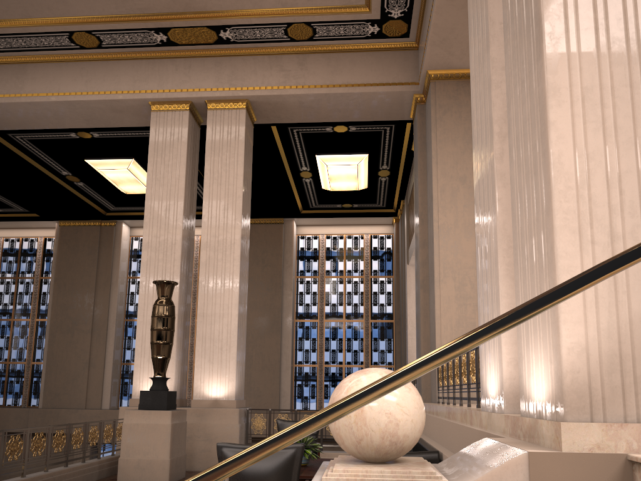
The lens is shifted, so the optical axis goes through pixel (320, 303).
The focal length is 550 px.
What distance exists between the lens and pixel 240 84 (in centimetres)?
970

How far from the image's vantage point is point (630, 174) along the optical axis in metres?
2.56

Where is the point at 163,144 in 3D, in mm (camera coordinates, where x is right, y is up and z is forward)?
(-2802, 2837, 9815)

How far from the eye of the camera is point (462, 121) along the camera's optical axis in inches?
343

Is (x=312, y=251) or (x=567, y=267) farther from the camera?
(x=312, y=251)

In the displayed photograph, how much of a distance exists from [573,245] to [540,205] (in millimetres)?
319

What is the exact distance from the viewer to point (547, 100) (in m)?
2.65

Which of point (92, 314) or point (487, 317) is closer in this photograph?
point (487, 317)

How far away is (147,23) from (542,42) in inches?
326

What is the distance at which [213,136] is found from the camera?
9.77 meters

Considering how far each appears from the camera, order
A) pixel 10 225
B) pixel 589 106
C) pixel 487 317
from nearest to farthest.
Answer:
1. pixel 589 106
2. pixel 487 317
3. pixel 10 225

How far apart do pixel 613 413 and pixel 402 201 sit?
506 inches

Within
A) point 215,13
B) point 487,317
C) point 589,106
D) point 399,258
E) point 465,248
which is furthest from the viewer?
point 399,258

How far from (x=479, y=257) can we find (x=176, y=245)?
256 inches

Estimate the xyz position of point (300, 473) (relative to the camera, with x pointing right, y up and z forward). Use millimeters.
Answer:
(-191, -1645, 5339)

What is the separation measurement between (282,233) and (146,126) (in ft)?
20.1

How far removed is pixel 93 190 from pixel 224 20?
7454 millimetres

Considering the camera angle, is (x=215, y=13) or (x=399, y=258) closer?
(x=215, y=13)

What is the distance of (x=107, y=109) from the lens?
10224 mm

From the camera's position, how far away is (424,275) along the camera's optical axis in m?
9.06

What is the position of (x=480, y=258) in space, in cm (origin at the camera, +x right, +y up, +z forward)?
(120, 34, 415)

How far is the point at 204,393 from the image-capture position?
29.6 feet

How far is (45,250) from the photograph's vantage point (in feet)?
57.6
